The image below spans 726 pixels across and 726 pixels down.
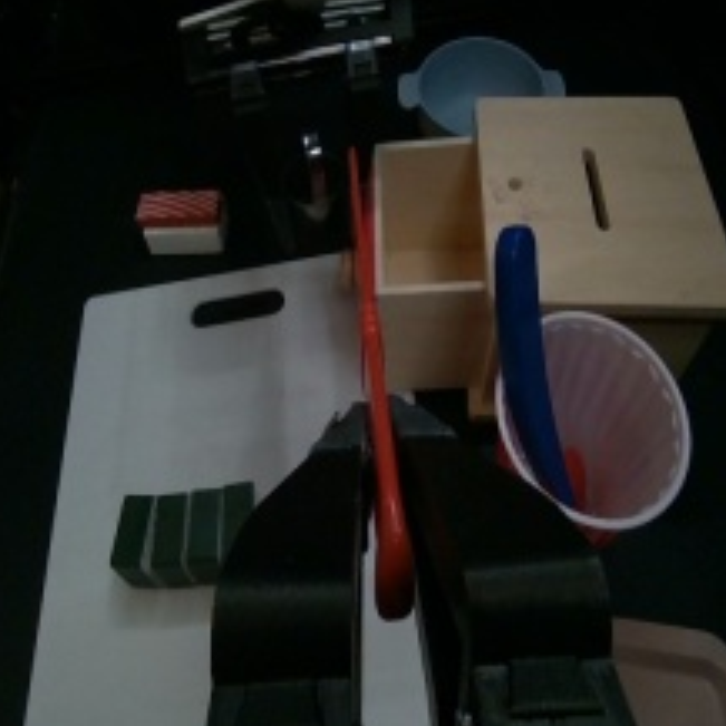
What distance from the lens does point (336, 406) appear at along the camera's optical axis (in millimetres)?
403

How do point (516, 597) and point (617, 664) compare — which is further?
point (617, 664)

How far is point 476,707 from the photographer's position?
0.070 metres

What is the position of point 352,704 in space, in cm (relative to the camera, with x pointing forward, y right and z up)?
(7.1, -0.1, -3.5)

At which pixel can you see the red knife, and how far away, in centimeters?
[389,543], 9.9 centimeters

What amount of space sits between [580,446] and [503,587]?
311mm

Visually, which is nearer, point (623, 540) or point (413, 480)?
point (413, 480)

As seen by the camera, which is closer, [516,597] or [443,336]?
[516,597]

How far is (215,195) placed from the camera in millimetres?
465

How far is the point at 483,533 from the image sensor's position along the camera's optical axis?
8.0cm

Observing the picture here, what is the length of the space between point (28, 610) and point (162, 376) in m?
0.152

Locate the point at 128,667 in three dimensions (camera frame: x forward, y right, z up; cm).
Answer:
(32.7, -14.9, -14.5)

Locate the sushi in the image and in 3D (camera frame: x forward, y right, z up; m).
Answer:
(185, 530), at (0.325, -0.111, -0.079)

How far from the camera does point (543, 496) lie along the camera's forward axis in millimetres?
88

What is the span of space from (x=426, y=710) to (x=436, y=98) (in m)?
0.413

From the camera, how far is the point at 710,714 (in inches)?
12.16

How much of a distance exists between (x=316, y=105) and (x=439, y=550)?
1.752ft

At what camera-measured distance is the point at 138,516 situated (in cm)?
33.2

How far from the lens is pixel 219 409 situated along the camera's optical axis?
15.97 inches
